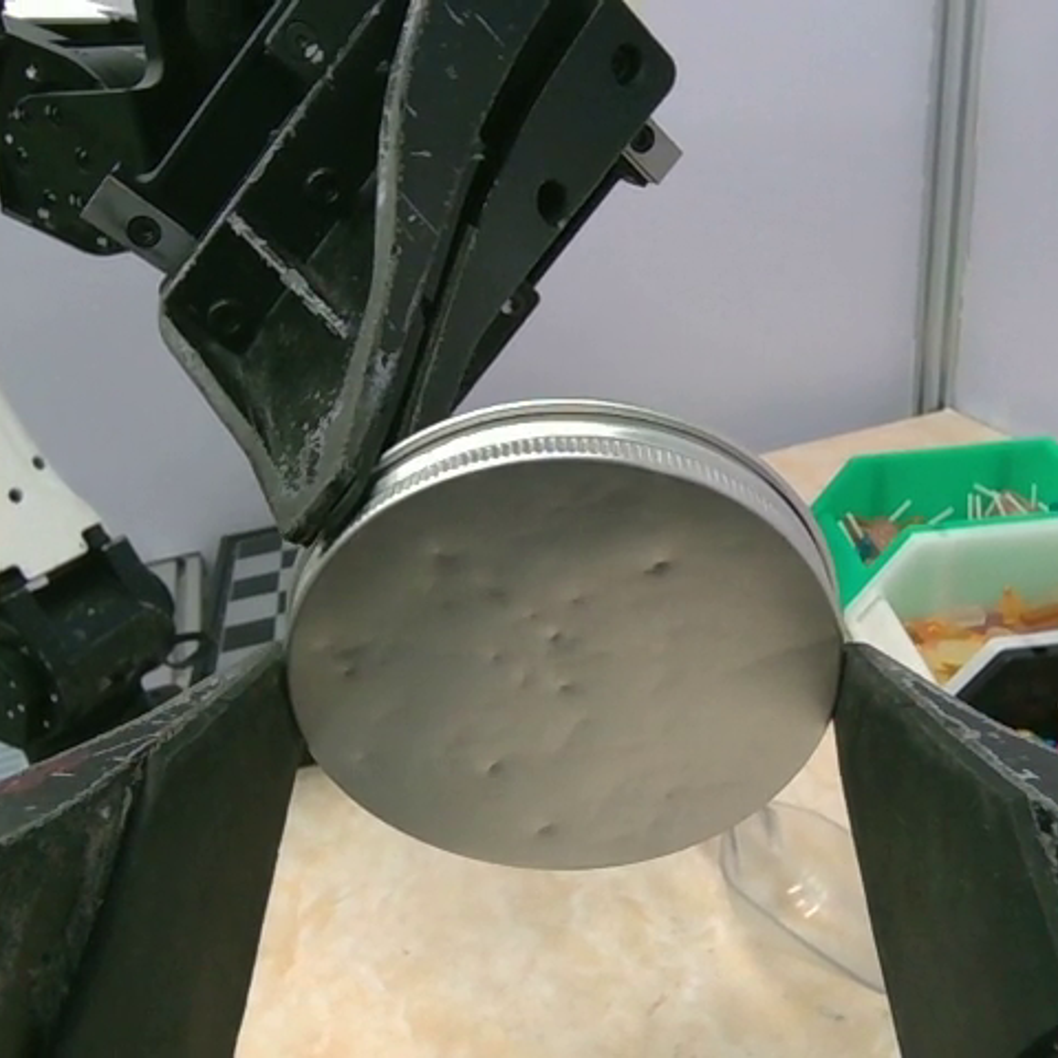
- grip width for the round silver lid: 7.6 centimetres
